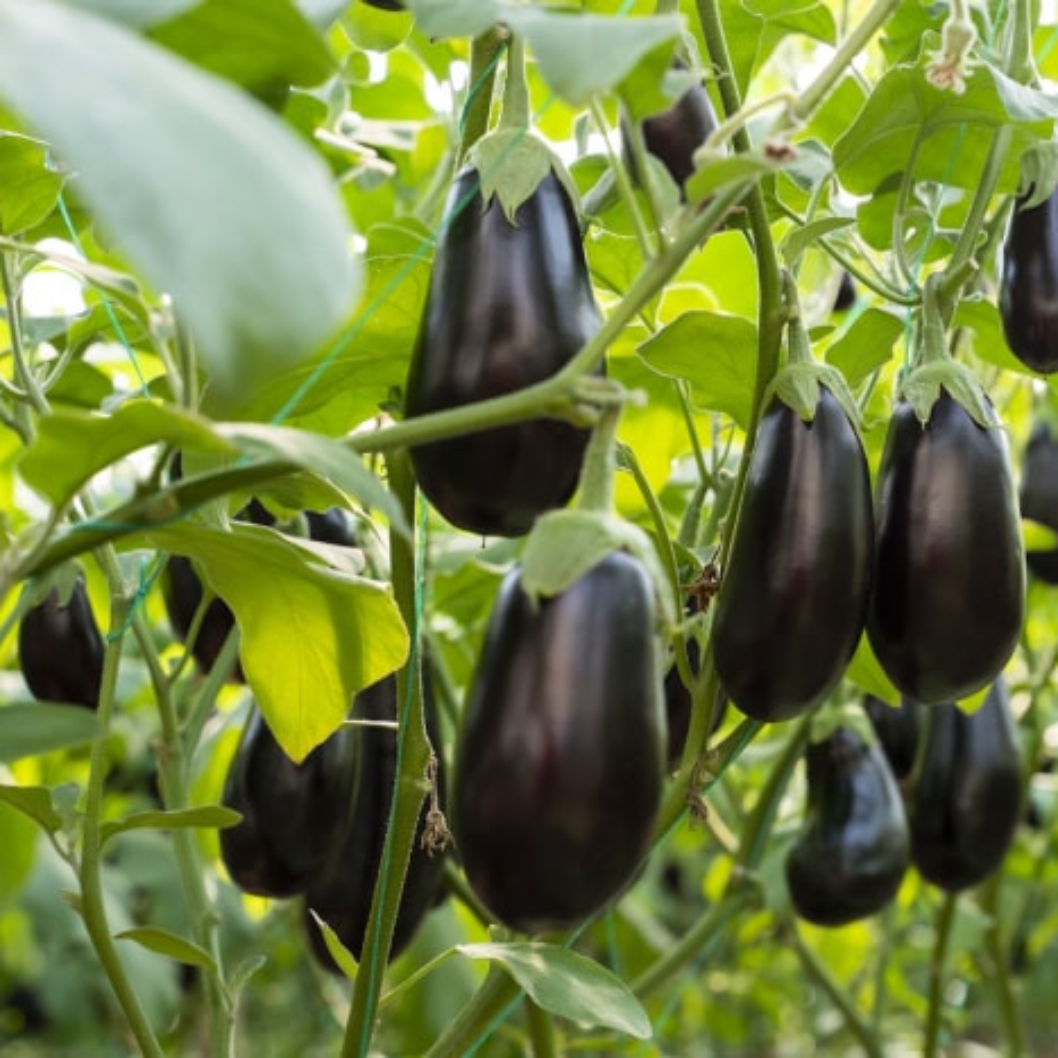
camera to pixel x=538, y=898 distance pls
106.7 centimeters
camera to pixel x=205, y=209 distance pls
82.6 centimeters
camera to the eggplant @ x=562, y=746 distance pls
104.9 centimeters
